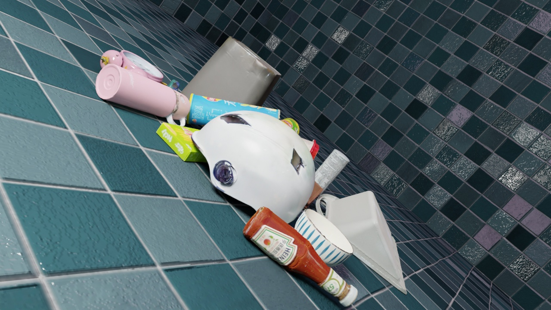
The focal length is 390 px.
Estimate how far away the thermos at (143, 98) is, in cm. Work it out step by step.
Edge pixels: (96, 78), (189, 111)
Real size across the view ≈ 19.6 cm
Size in the image = √((189 - 96)² + (111 - 78)²) = 99 px
Distance = focal length · real size / size in the image = 390 · 19.6 / 99 = 77.2 cm
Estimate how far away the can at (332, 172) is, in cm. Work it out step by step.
Edge pixels: (343, 153), (318, 185)
Real size across the view ≈ 11.9 cm
Size in the image = √((343 - 318)² + (185 - 153)²) = 41 px
Distance = focal length · real size / size in the image = 390 · 11.9 / 41 = 113.2 cm
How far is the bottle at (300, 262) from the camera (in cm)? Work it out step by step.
Edge pixels: (250, 218), (355, 300)
Real size across the view ≈ 21.1 cm
Size in the image = √((355 - 250)² + (300 - 218)²) = 133 px
Distance = focal length · real size / size in the image = 390 · 21.1 / 133 = 61.9 cm
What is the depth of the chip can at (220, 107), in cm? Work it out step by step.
Edge pixels: (189, 101), (280, 118)
Real size across the view ≈ 21.6 cm
Size in the image = √((280 - 189)² + (118 - 101)²) = 93 px
Distance = focal length · real size / size in the image = 390 · 21.6 / 93 = 90.6 cm
